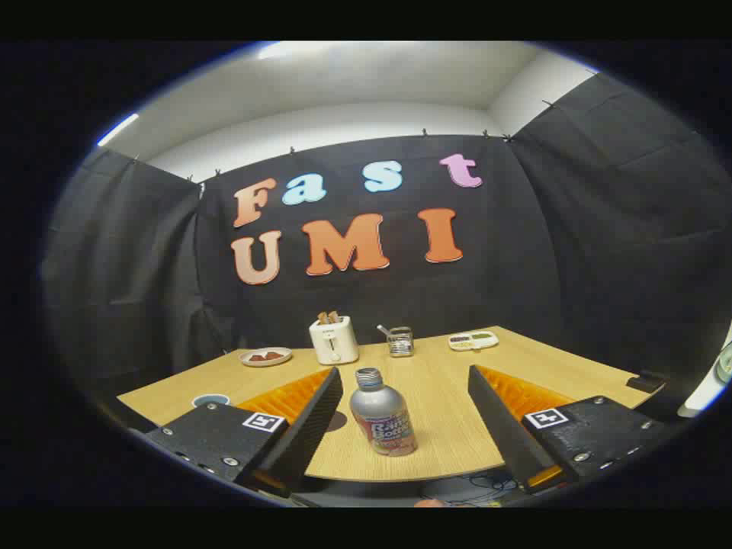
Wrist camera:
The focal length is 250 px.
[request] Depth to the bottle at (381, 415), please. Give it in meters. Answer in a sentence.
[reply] It's 0.238 m away.
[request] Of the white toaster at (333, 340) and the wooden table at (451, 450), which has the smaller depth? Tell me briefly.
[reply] The wooden table, it seems.
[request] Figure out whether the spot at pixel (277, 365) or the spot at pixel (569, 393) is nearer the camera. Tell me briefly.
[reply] Should be the spot at pixel (569, 393).
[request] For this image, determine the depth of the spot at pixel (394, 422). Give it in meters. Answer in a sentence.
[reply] The spot at pixel (394, 422) sits about 0.240 m away.
